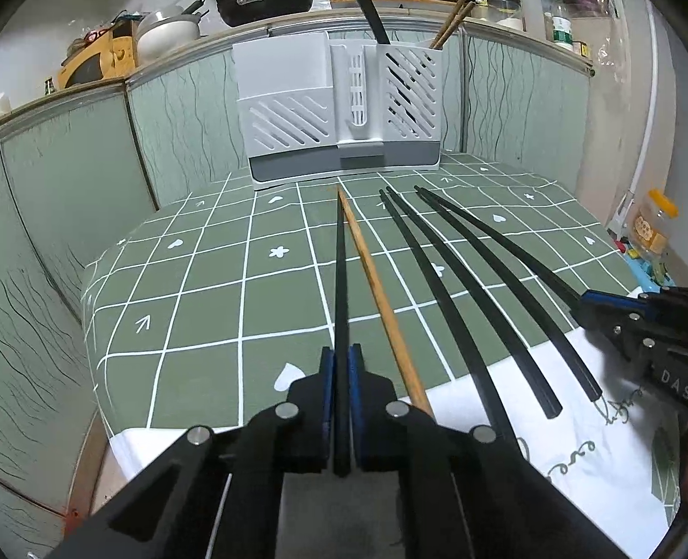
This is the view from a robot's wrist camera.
How much is the distance from the point at column 488, row 410 to the wooden chopstick seen at column 375, row 284? Report lengths in cm. Answer in a sentence.
The distance separating the point at column 488, row 410 and the wooden chopstick seen at column 375, row 284 is roughly 9.3 centimeters.
How much is the distance from the green checked cloth seen at column 202, row 284 to the black chopstick seen at column 340, row 261? Report lengths in cm. Answer in a sentence.
The distance separating the green checked cloth seen at column 202, row 284 and the black chopstick seen at column 340, row 261 is roughly 9.7 centimeters.
How much is the distance from the point at column 528, row 246 to the point at column 314, row 297? Report lengths in cm. Answer in a sentence.
The distance separating the point at column 528, row 246 and the point at column 314, row 297 is roughly 17.4 centimeters.
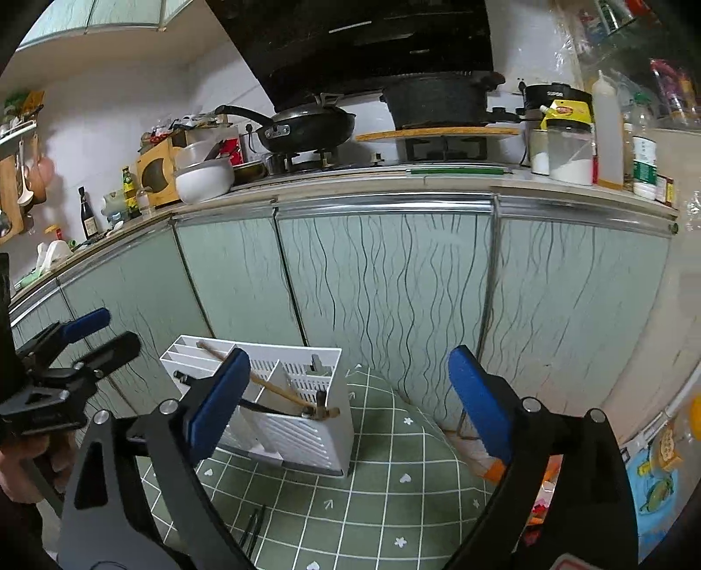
How much is the distance from the point at column 196, row 286 to the caddy seen at column 307, row 439? Report lengths in cm. Answer in a sentence.
The distance separating the point at column 196, row 286 and the caddy seen at column 307, row 439 is roughly 78.3 centimeters.
How much is the distance from the point at column 365, row 302 to the point at column 426, row 215? Report lengths in cm. Answer in a sentence.
The distance separating the point at column 365, row 302 and the point at column 426, row 215 is roughly 23.3 centimeters.
How much is the distance from the point at column 321, row 382 to the point at column 259, row 350? Report lengths in cm. Answer in a sentence.
The distance separating the point at column 321, row 382 and the point at column 259, row 350 is roughly 8.5 centimeters.
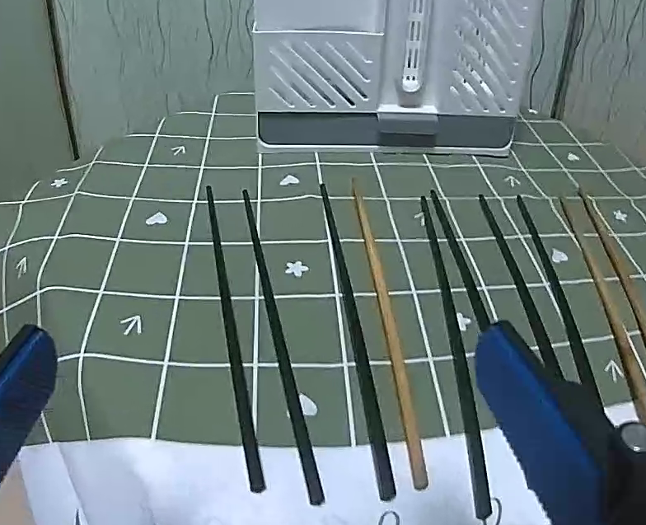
How much is the distance from the white utensil holder seen at column 392, row 49 to the green checked tablecloth seen at column 116, row 280? Report lengths in cm. Answer in a sentence.
The distance separating the white utensil holder seen at column 392, row 49 and the green checked tablecloth seen at column 116, row 280 is roughly 27.6 centimeters.
How much is the distance from the point at column 362, row 222 to the point at column 283, row 170? Report lengths in cm. Answer in a sentence.
The distance separating the point at column 362, row 222 and the point at column 283, row 170 is roughly 9.0 centimeters.
How much is the distance from the point at column 71, row 452 to the point at column 29, row 4? Report lengths in cm. Answer in a sentence.
The distance separating the point at column 71, row 452 and the point at column 29, row 4 is roughly 81.1 centimeters.
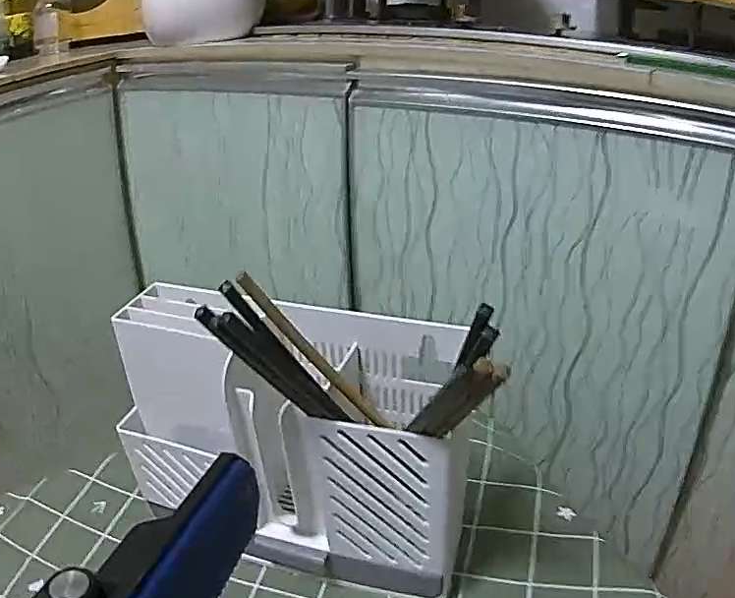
How much is the distance from the point at column 266, row 476 to the caddy seen at column 308, row 453? Report lengths in cm. Answer in a sentence.
The distance separating the point at column 266, row 476 and the caddy seen at column 308, row 453 is roughly 3.8 centimeters.
How much is the distance from the point at column 456, row 428 to the point at column 354, row 212? Report lengths in cm. Answer in a sentence.
The distance separating the point at column 456, row 428 and the point at column 354, row 212 is roughly 43.8 centimeters.
How much is the distance from the point at column 196, row 29 to the point at column 157, row 206? Report lengths in cm. Answer in a sentence.
The distance separating the point at column 196, row 29 and the point at column 157, row 206 is roughly 28.5 centimeters.
